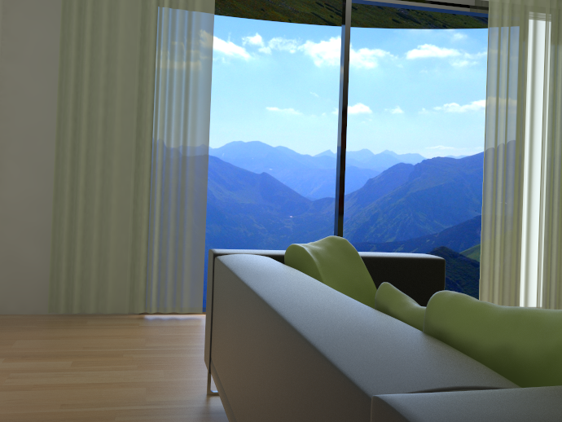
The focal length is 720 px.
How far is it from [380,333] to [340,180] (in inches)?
167

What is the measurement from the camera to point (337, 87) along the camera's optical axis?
11.7 m

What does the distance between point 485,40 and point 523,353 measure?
10977 millimetres

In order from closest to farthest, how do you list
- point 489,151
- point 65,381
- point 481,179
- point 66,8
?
point 65,381 < point 66,8 < point 489,151 < point 481,179

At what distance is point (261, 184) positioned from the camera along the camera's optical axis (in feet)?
38.0

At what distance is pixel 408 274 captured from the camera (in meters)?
3.08

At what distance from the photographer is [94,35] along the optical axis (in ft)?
16.3

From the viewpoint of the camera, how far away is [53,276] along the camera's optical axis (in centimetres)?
497

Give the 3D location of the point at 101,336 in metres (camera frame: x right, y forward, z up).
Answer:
(-1.05, 4.37, -0.73)

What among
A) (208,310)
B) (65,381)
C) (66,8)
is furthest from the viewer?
(66,8)

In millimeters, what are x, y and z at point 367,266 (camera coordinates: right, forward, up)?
(367, 3045, -236)

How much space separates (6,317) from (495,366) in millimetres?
4350

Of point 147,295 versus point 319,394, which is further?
point 147,295

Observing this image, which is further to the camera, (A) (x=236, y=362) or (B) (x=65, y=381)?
(B) (x=65, y=381)

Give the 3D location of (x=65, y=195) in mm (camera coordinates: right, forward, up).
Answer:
(-1431, 4924, 108)

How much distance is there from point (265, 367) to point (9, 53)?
158 inches

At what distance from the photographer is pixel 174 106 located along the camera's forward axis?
5043 millimetres

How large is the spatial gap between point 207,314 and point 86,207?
2.20 meters

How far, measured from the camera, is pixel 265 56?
1155cm

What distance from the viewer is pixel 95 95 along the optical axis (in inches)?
195

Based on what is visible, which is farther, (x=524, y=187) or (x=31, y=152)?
(x=524, y=187)

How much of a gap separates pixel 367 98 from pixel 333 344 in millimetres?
10751

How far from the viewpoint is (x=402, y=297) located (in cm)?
165
